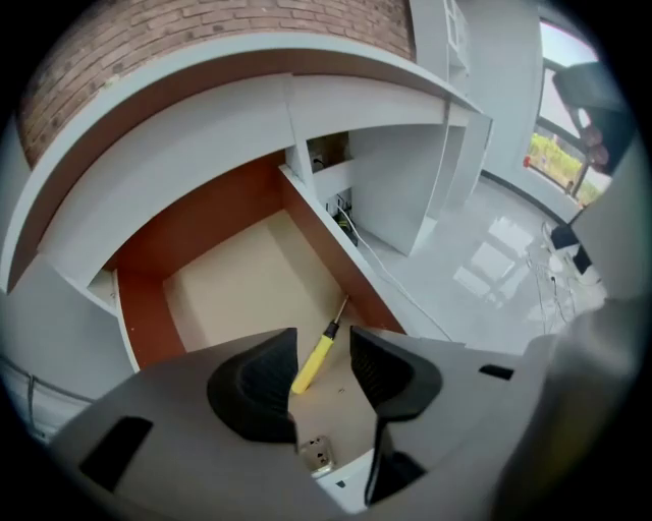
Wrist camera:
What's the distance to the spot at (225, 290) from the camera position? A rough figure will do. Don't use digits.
twenty-one centimetres
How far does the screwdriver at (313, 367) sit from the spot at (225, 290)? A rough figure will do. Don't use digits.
seventeen centimetres
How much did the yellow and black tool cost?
The photo doesn't show what the tool cost, so I can't tell.
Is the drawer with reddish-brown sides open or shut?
It is open.
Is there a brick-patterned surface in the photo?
Yes, there is a brick-patterned surface at the top left.
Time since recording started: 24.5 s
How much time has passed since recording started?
24.5 s
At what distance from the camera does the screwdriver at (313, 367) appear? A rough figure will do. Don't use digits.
nineteen centimetres
